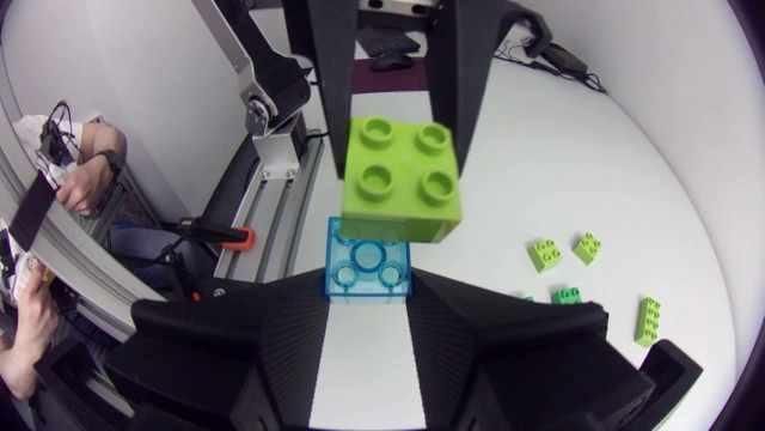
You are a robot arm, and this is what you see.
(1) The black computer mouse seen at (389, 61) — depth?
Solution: It's about 65.9 centimetres away.
